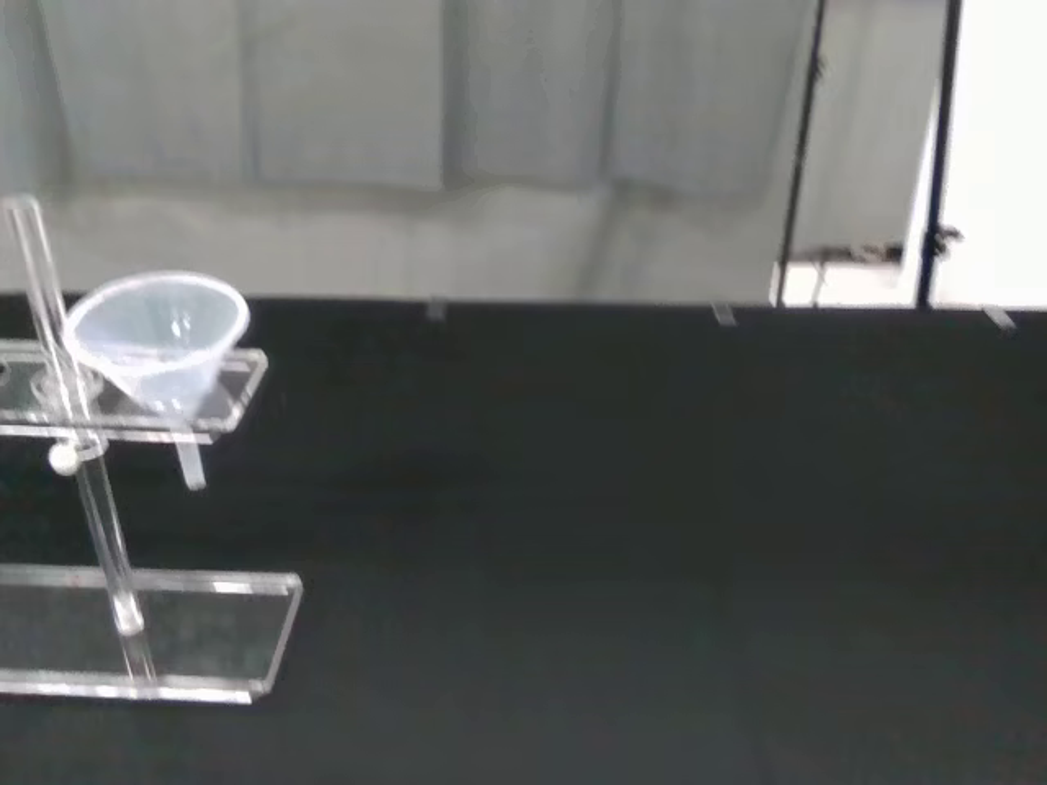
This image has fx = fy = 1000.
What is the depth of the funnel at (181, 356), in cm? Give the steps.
Real size: about 7.5 cm
Edges: (133, 400), (244, 301)
Size in pixels = sqrt((244 - 133)^2 + (400 - 301)^2) = 149 px
Distance = focal length * real size / size in pixels = 1000 * 7.5 / 149 = 50.3 cm
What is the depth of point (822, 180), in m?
1.394
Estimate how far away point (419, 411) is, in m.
0.864
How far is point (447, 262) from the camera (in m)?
1.411
